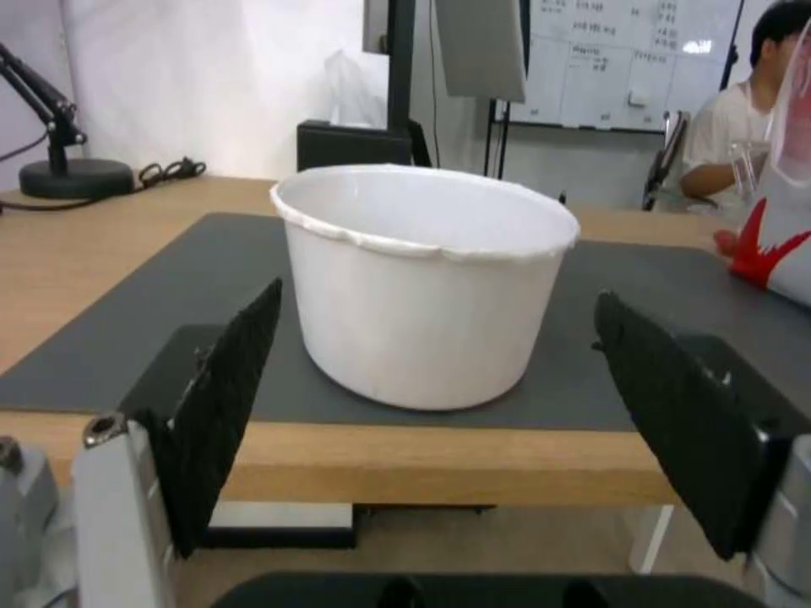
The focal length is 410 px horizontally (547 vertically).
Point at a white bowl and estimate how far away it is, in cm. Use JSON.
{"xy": [426, 267], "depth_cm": 22.7}
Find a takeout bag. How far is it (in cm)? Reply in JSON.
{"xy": [773, 252], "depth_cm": 51.6}
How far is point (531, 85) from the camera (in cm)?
277.9
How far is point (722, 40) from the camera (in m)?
2.78
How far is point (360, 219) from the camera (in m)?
0.40
